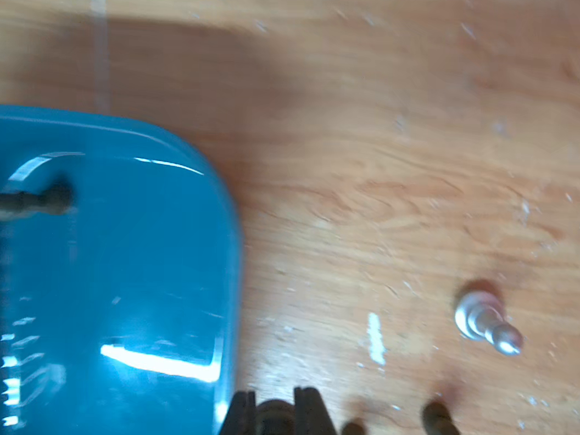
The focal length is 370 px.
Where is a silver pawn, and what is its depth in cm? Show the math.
Location: (479, 311)
Endpoints: (457, 305), (521, 334)
Span in pixels = sqrt((521 - 457)**2 + (334 - 305)**2) = 70 px
Physical span ~ 3.3 cm
Depth = focal length * physical span / span in pixels = 370 * 3.3 / 70 = 17.4 cm
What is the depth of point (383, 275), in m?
0.207
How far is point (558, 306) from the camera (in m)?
0.199
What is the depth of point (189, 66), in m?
0.207
